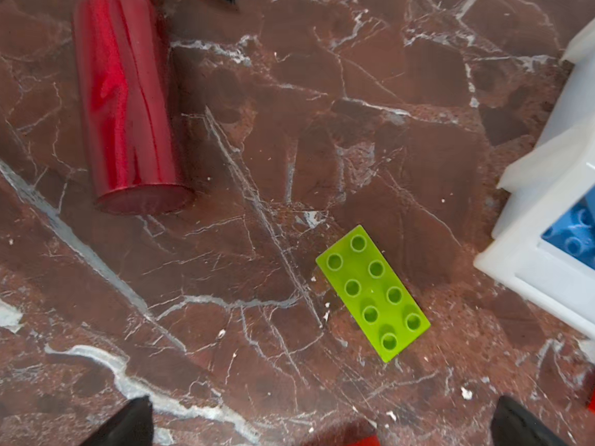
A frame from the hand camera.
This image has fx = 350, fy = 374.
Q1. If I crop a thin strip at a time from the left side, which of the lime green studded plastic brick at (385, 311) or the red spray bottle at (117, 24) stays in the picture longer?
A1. the lime green studded plastic brick

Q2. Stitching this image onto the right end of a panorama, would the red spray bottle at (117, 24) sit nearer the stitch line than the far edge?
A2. yes

